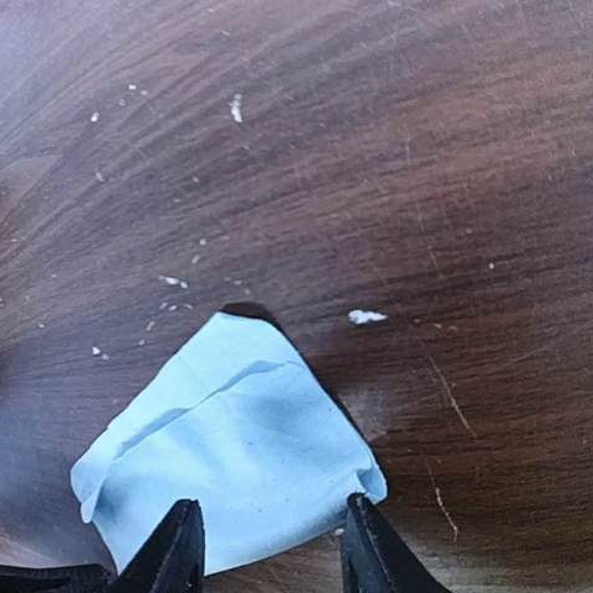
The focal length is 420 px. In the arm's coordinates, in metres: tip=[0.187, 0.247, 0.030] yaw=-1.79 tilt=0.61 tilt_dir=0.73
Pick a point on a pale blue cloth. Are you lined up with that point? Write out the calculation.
Pale blue cloth: pixel (236, 431)
Where the gripper would land if lowered vertically: (307, 483)
Gap right in the image: about -0.023 m
Gap up in the image: about 0.012 m
Image right, in the arm's axes = (cos(yaw), sin(yaw)) = (cos(-1.79), sin(-1.79)) = (-0.217, -0.976)
Image up, in the arm's axes = (-sin(yaw), cos(yaw)) = (0.976, -0.217)
Move = gap right * image right + gap up * image up = -0.023 * (-0.217, -0.976) + 0.012 * (0.976, -0.217) = (0.017, 0.020) m
New position = tip + move = (0.187, 0.247) + (0.017, 0.020) = (0.204, 0.267) m
Distance to move = sqrt(0.017^2 + 0.020^2) = 0.026 m
Lined up (within 0.02 m)? 0.026 >= 0.02, so no
